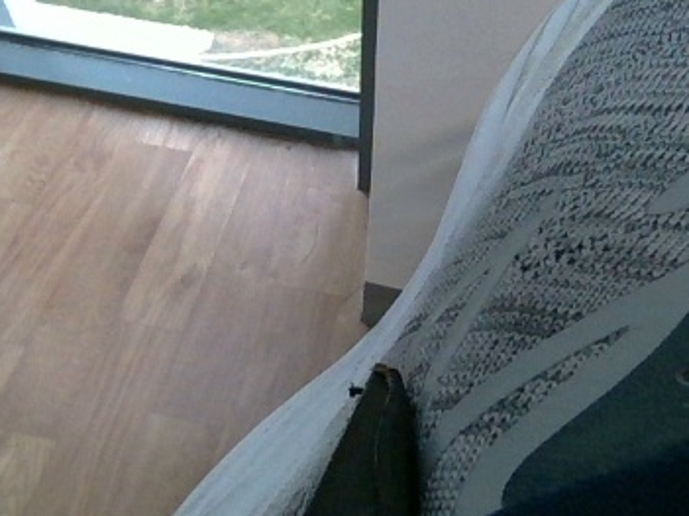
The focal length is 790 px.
(1) What's the distance to the surface at [181, 242] from the camera position? No need to be exact.
Solution: 117 cm
(2) What's the distance to the surface at [615, 412] from the camera position? No need to be exact.
Solution: 7 cm
(3) What's the distance to the surface at [670, 438] from the camera position? No need to be exact.
Solution: 6 cm
(4) What's the distance to the surface at [248, 69] from the camera position? No need to be exact.
Solution: 125 cm
